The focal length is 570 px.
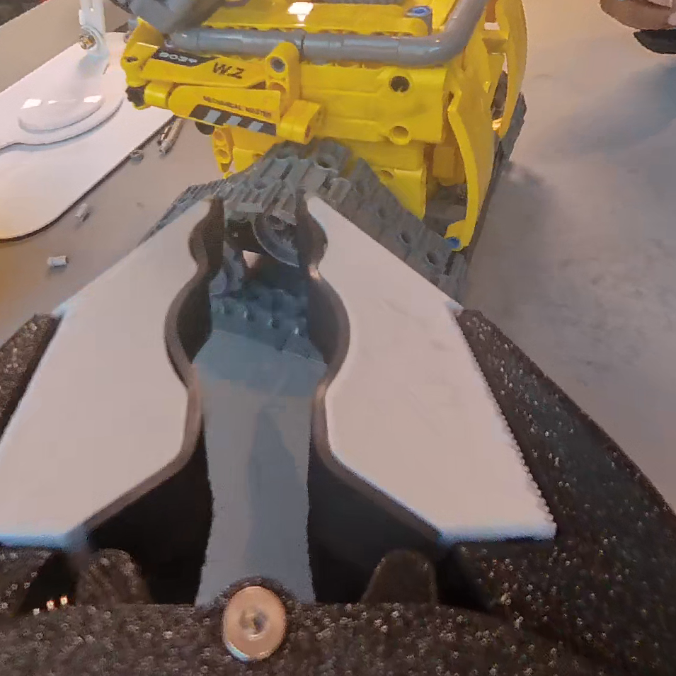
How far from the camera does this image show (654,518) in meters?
0.074

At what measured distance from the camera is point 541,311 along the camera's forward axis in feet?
0.762

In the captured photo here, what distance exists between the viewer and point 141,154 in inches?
12.81

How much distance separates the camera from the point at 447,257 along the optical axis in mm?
205

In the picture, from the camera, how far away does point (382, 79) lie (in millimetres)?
150

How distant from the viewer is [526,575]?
0.067 metres

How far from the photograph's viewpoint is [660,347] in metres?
0.218

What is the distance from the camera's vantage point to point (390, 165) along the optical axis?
17.6cm

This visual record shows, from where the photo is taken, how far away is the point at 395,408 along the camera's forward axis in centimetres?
8.2
